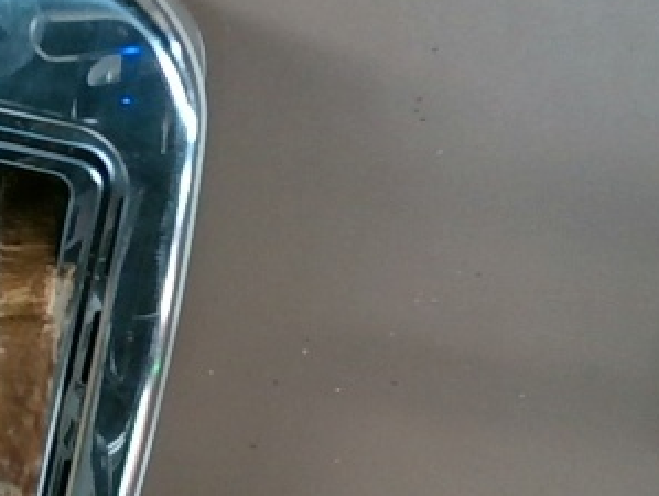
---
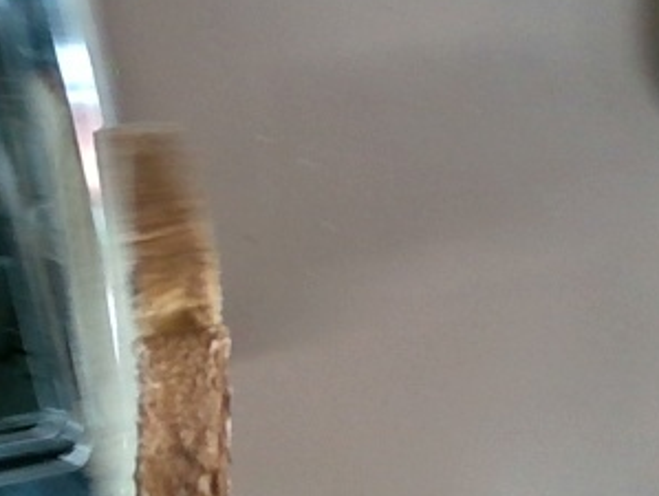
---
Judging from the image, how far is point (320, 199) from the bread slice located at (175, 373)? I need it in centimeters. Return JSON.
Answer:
{"answer_cm": 33.9}
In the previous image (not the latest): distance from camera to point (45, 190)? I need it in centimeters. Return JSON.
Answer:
{"answer_cm": 21.7}
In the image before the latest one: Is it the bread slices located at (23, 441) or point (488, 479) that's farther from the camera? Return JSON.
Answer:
{"answer": "point (488, 479)"}
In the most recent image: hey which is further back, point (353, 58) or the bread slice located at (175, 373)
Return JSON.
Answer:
{"answer": "point (353, 58)"}
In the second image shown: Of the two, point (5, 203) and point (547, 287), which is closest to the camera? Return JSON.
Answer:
{"answer": "point (5, 203)"}
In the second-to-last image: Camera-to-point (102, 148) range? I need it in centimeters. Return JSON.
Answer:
{"answer_cm": 20.2}
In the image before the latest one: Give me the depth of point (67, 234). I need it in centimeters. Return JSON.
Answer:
{"answer_cm": 20.7}
